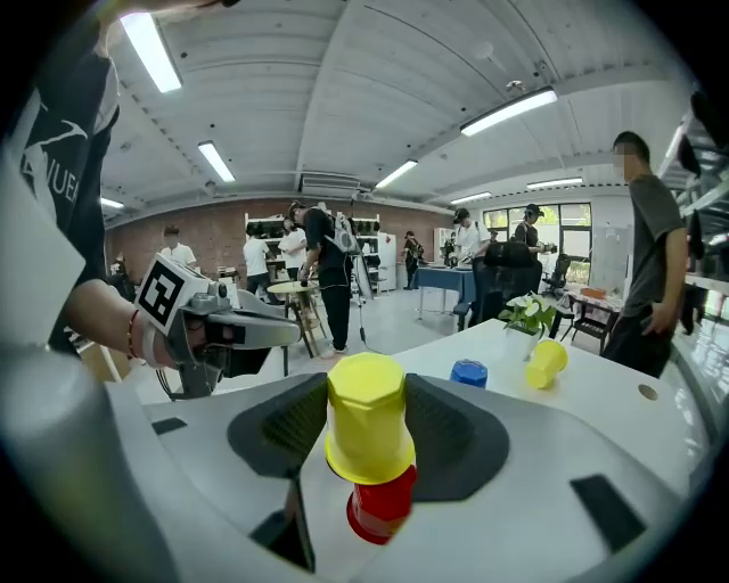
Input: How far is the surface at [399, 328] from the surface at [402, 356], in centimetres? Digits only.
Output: 199.6
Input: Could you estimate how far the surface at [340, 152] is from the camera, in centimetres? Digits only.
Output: 254.4
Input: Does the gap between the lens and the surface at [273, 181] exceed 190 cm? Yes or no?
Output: Yes
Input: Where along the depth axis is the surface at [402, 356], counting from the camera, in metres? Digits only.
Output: 0.374
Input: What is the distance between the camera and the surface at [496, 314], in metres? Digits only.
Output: 1.059
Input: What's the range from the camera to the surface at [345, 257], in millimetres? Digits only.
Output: 1507
